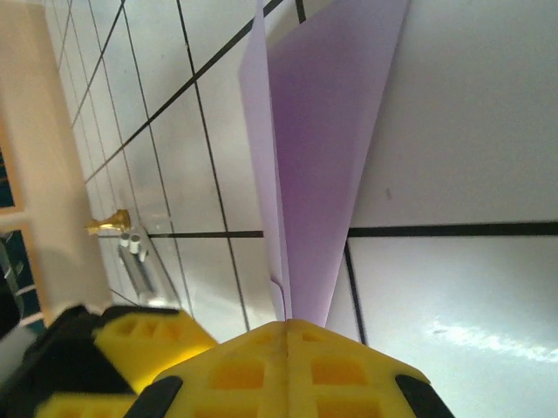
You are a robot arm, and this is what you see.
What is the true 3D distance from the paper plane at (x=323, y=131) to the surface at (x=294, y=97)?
22 millimeters
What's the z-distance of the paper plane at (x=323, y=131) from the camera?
137 millimeters
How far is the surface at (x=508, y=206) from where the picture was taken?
91 millimeters
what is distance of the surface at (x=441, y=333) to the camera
114 millimeters
